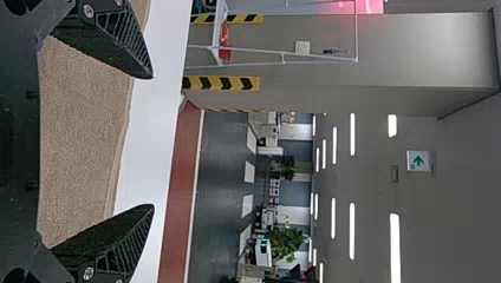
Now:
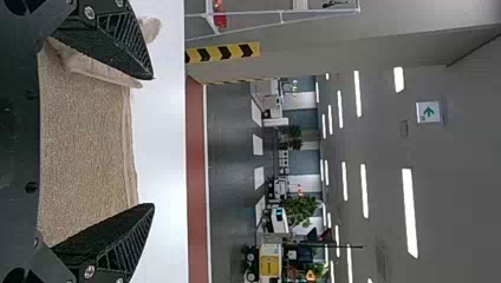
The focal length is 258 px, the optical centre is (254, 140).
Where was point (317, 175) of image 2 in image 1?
[306, 208]
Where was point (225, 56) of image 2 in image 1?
[225, 86]
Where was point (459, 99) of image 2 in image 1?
[447, 153]
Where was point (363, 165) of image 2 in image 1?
[352, 204]
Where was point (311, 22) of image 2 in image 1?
[311, 65]
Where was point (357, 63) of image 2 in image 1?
[353, 107]
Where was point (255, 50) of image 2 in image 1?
[255, 84]
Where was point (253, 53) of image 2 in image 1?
[253, 87]
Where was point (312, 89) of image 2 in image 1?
[309, 122]
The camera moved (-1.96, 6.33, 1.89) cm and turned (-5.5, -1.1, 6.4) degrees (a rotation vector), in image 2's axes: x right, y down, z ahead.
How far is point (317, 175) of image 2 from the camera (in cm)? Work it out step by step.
In image 1: (306, 208)
Lens distortion: small
Corrected for the turn = (306, 208) rotated by (5.5, 1.1, -6.4) degrees = (316, 176)
Shift in x = 316 - 317 = -1 px, too small to triangulate
Depth by eye ≈ 1039.6 cm
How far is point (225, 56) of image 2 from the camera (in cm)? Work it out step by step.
In image 1: (225, 86)
Lens distortion: small
Corrected for the turn = (225, 86) rotated by (5.5, 1.1, -6.4) degrees = (222, 63)
Shift in y = 63 - 56 = 7 px, too small to triangulate
Depth by eye ≈ 224.5 cm
